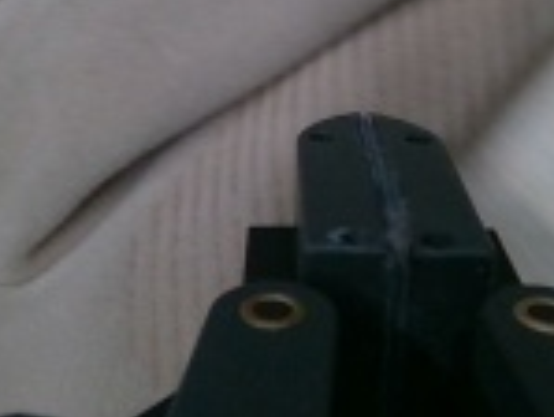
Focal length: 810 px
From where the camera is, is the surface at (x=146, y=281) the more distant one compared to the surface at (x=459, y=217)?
yes
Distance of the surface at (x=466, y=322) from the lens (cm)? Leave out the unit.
7.3
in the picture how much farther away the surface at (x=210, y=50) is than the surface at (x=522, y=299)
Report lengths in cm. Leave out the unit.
3.7
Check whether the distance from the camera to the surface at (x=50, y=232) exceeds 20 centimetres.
no
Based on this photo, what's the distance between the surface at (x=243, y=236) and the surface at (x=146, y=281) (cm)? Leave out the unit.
1.3
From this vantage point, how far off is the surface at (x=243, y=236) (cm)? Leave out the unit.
10.0
